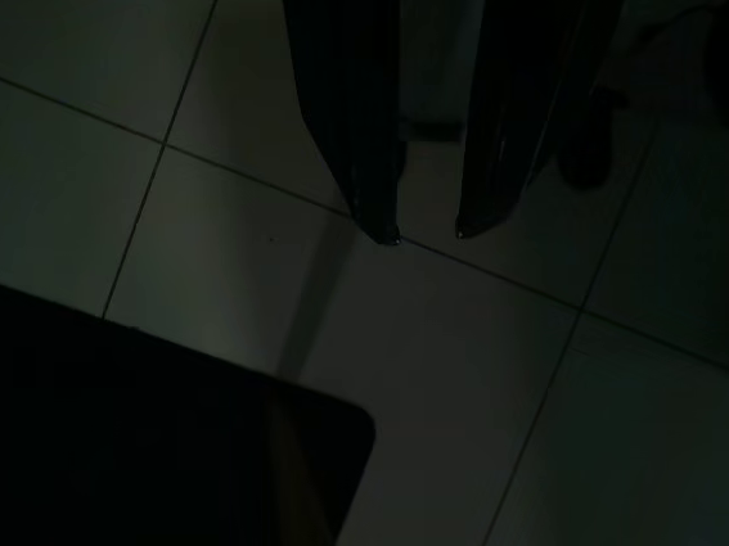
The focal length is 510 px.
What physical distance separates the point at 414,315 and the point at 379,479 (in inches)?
9.50

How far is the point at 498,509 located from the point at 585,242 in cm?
40.6

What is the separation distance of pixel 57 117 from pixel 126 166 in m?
0.099

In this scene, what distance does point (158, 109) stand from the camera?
653mm

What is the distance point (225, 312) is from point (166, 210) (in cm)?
15.0

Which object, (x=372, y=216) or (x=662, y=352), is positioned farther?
(x=662, y=352)

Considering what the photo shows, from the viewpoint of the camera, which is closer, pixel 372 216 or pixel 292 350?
pixel 372 216

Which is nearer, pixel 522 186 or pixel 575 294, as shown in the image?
pixel 522 186

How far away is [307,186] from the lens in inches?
26.21

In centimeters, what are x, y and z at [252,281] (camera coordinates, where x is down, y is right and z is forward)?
(1.2, -14.5, 67.2)

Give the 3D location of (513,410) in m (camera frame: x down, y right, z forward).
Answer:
(0.195, 0.211, 0.708)

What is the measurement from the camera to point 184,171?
2.162 feet

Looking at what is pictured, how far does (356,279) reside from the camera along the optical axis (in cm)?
67.7

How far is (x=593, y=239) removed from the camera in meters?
0.682

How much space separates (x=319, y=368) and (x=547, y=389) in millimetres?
321

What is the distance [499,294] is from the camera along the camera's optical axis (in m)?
0.685

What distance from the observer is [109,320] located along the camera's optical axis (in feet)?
2.168

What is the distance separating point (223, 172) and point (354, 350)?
0.285m

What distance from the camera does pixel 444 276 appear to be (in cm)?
68.0

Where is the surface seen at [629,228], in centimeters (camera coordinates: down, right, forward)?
(-6.1, 36.1, 68.4)

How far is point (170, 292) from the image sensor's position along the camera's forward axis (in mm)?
668
